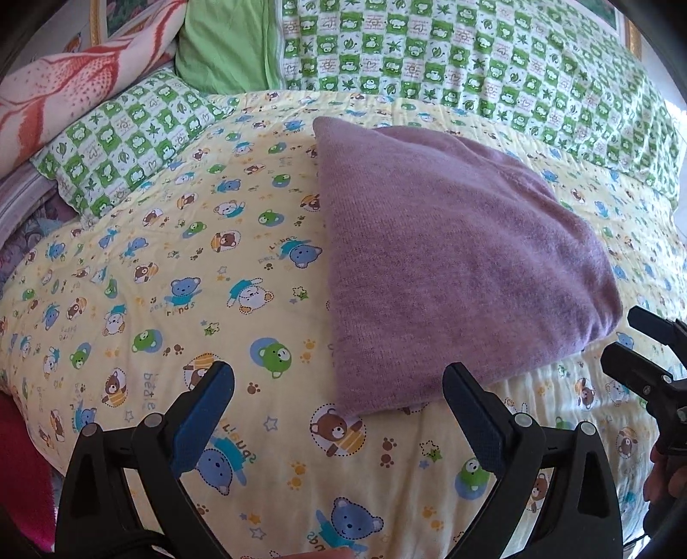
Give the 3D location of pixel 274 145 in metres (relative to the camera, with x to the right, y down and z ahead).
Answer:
(-0.095, -0.218, 0.348)

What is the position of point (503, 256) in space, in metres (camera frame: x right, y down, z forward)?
(0.109, -0.023, 0.150)

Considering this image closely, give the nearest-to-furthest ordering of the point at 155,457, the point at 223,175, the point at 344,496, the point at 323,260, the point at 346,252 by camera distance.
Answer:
the point at 155,457, the point at 344,496, the point at 346,252, the point at 323,260, the point at 223,175

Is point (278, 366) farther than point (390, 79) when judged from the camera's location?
No

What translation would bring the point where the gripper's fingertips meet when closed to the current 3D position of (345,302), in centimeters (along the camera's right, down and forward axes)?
(0.5, -2.8, 2.6)

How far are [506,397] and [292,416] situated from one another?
0.146 metres

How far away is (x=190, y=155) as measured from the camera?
357mm

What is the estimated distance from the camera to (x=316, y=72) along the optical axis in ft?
1.315

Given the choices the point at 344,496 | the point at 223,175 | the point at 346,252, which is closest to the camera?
the point at 344,496

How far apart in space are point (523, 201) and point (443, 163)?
0.079m

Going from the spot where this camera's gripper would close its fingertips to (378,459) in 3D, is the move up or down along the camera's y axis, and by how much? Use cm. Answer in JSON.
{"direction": "down", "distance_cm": 6.1}

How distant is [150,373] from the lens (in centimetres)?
15.6

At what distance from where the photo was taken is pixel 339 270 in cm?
16.2

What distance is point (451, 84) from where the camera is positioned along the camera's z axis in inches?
14.60

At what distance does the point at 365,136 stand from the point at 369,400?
229 mm

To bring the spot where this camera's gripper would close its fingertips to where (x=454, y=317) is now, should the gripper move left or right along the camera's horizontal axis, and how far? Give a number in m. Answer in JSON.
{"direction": "right", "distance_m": 0.069}

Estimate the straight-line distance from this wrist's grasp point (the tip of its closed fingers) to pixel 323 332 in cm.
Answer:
5.6

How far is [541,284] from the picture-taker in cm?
14.4

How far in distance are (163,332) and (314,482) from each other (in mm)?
158

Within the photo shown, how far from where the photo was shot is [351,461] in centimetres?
12.9

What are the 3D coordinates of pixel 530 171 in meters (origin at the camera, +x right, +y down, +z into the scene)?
(0.212, -0.132, 0.214)

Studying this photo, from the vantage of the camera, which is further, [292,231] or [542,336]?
[292,231]

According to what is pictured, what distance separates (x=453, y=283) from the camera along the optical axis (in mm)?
150

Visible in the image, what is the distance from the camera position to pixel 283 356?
0.567ft

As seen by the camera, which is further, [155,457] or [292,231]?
[292,231]

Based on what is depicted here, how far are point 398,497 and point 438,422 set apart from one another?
0.052 meters

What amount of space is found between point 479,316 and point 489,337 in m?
0.014
